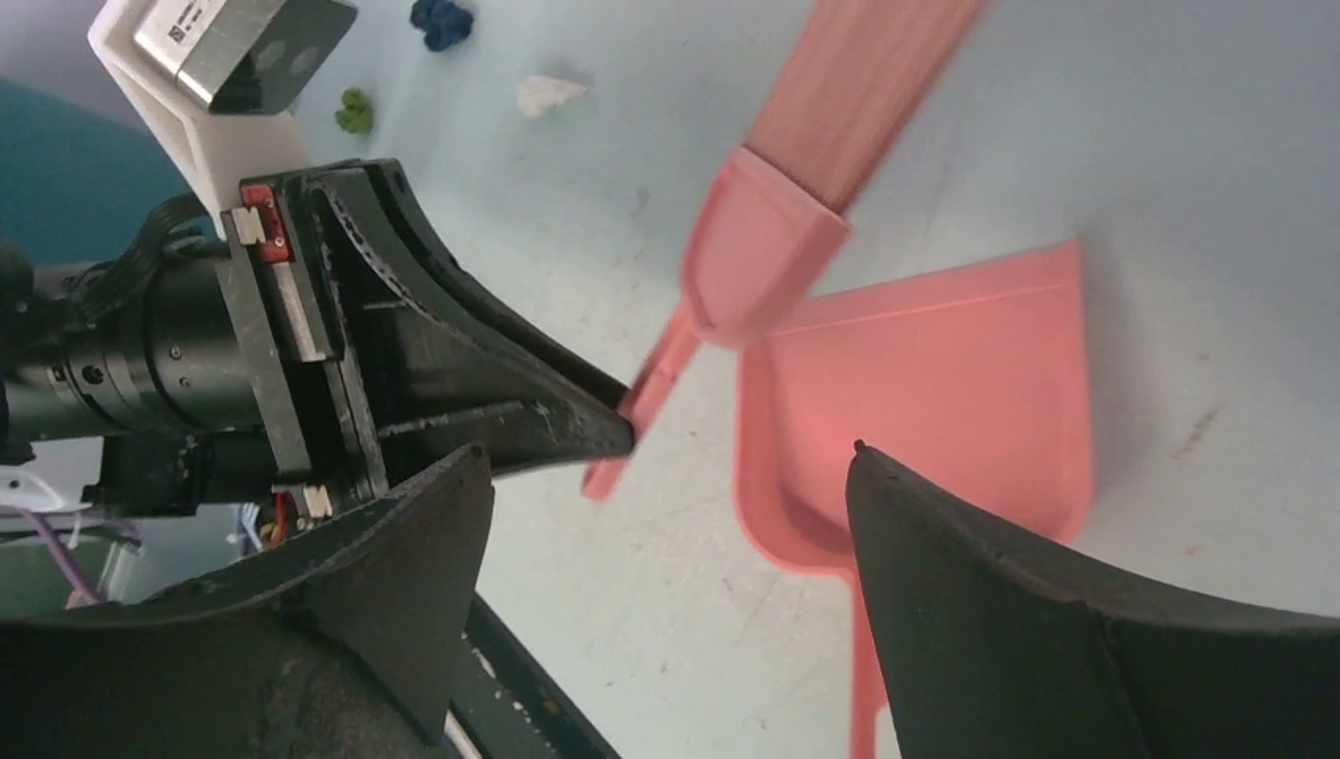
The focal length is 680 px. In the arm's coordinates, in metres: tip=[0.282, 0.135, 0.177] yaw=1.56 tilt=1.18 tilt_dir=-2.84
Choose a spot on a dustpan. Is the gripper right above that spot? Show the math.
Dustpan: pixel (923, 364)
Where the gripper would land: (913, 480)
Error right in the picture ≈ 0.008 m
Error up in the picture ≈ 0.048 m
Picture right, in the arm's axes = (cos(yaw), sin(yaw)) = (cos(1.56), sin(1.56)) = (0.011, 1.000)
Picture up, in the arm's axes = (-sin(yaw), cos(yaw)) = (-1.000, 0.011)
Move = error right × picture right + error up × picture up = 0.008 × (0.011, 1.000) + 0.048 × (-1.000, 0.011) = (-0.048, 0.009) m
Target = tip + move = (0.282, 0.135) + (-0.048, 0.009) = (0.234, 0.144) m
Length of the move = √((-0.048)² + 0.009²) = 0.049 m
Lined up (within 0.02 m)? 0.049 ≥ 0.02, so no
